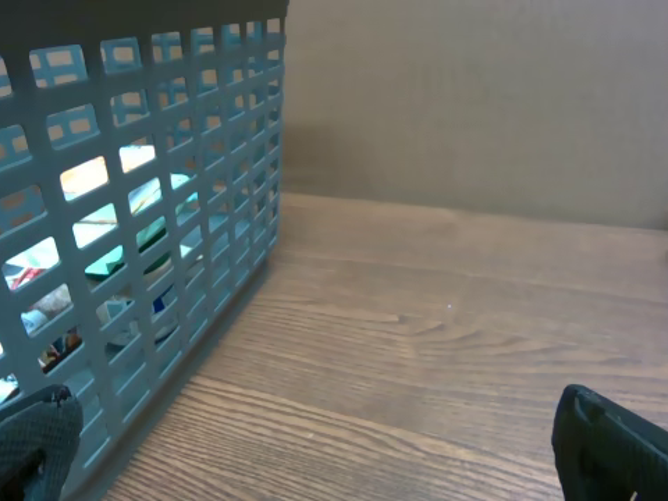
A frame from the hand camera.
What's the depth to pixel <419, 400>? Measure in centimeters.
It's about 34.0 cm away.
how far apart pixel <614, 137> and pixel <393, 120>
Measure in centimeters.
Around 26.8 cm.
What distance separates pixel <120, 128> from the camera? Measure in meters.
I'd say 0.213 m.
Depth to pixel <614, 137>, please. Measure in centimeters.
I'd estimate 55.3 cm.
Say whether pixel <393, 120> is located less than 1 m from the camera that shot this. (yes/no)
yes
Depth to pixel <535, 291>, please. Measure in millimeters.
Pixel <535, 291> sits about 464 mm away.
